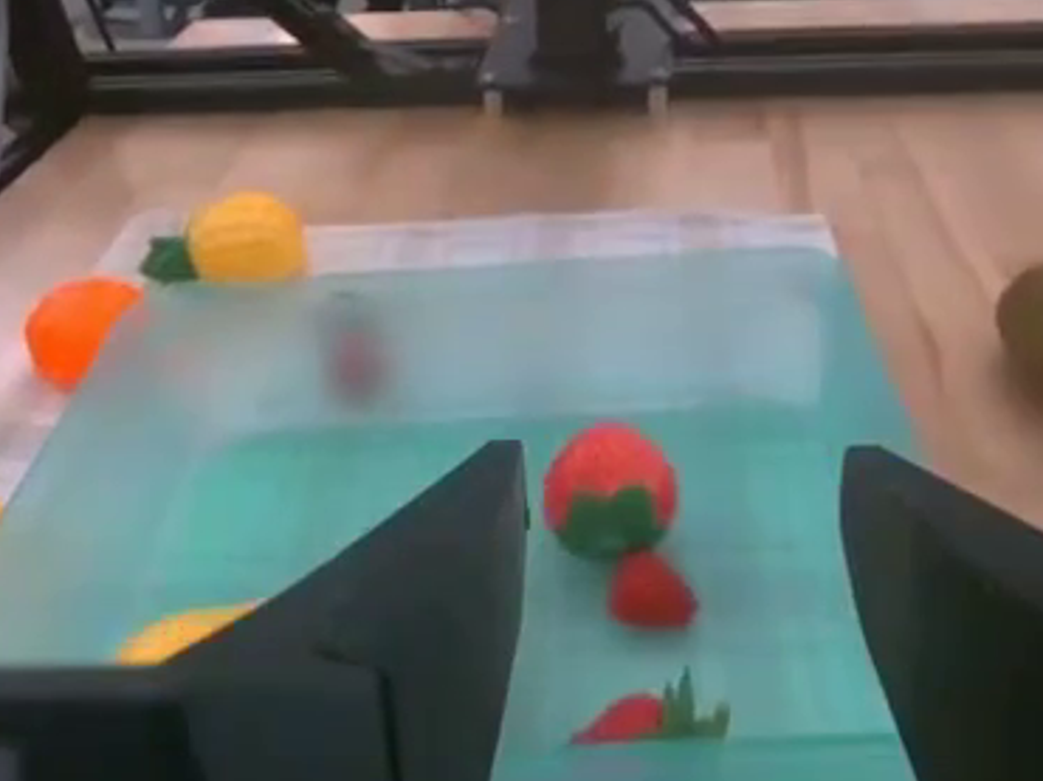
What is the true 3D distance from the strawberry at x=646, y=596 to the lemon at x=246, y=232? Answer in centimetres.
I'd say 26 centimetres.
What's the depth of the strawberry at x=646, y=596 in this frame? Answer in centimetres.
Close to 28 centimetres.
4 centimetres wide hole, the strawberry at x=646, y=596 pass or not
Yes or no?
yes
